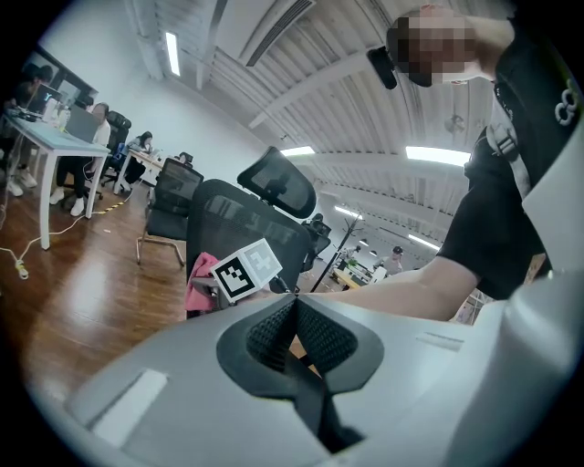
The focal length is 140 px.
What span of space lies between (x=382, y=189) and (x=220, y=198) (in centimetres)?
378.9

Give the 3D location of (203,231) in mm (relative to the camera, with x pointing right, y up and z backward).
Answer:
(-219, -4, -291)

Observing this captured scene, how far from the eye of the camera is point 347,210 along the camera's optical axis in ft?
14.88

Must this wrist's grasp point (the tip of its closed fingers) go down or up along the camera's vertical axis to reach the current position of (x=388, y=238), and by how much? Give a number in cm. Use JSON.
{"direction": "down", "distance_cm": 26.0}

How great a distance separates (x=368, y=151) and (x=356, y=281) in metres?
2.33

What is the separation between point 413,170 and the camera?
160.1 centimetres

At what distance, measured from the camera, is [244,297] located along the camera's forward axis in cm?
19.5

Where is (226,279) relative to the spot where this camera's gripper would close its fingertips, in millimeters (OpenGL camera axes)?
(-110, -21, -76)

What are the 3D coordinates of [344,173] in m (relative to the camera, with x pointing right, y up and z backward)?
(1.335, 1.530, -3.511)

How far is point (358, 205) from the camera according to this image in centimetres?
438.9

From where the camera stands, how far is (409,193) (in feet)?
8.31

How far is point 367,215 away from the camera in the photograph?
463.3 cm

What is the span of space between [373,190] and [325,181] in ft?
5.70

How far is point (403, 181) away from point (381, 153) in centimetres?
84.8

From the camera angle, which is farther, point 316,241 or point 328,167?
point 328,167

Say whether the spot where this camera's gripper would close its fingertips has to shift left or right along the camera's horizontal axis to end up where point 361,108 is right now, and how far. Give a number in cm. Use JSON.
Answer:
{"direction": "right", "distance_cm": 92.9}

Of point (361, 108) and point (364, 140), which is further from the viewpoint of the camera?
point (364, 140)

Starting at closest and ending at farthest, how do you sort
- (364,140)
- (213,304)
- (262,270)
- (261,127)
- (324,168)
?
(262,270), (213,304), (364,140), (261,127), (324,168)

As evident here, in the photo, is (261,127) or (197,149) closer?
(197,149)

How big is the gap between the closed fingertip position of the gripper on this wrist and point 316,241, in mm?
1878

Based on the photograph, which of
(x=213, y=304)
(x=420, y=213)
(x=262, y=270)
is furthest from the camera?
(x=420, y=213)

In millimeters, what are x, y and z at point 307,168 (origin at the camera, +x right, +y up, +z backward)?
(380, 2038, -4348)

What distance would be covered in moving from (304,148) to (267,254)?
2705 millimetres

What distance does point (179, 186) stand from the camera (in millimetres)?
1123

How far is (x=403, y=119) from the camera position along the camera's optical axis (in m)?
1.22

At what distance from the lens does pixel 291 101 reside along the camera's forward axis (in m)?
1.75

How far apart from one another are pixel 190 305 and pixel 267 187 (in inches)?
15.23
